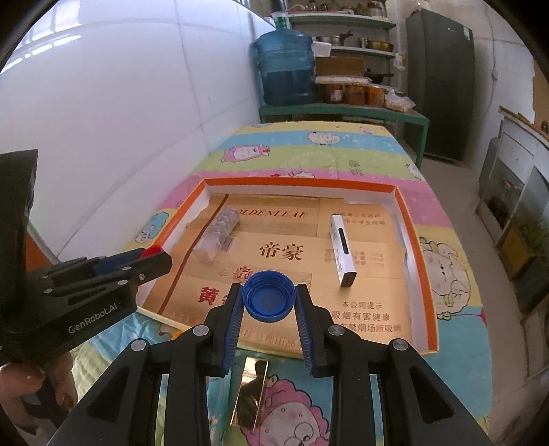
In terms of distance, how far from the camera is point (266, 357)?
155 millimetres

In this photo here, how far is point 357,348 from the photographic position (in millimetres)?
62

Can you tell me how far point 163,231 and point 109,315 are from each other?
181 millimetres

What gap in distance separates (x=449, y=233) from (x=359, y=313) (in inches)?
7.67

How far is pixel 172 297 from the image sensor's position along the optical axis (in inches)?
8.24

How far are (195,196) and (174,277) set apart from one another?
0.444 ft

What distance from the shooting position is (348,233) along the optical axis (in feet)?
0.798

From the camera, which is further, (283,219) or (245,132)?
(245,132)

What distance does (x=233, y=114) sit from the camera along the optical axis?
63.5cm

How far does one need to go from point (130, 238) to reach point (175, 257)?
0.436ft

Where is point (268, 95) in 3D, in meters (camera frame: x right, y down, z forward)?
(-0.009, -0.666, 0.858)

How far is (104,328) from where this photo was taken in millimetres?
76

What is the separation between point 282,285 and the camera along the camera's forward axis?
0.393 ft

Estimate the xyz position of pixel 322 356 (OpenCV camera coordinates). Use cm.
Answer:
(1.8, 4.2, 6.4)

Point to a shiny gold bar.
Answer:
(250, 396)

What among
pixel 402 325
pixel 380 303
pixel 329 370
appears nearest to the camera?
pixel 329 370

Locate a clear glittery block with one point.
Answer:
[216,236]

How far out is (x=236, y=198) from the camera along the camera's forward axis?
12.88 inches

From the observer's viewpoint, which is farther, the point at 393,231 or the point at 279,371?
the point at 393,231

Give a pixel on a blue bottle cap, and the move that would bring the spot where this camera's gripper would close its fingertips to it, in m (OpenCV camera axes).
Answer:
(268,300), offset (-0.002, 0.001, -0.011)

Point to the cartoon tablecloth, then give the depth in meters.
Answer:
[446,284], 0.172 meters
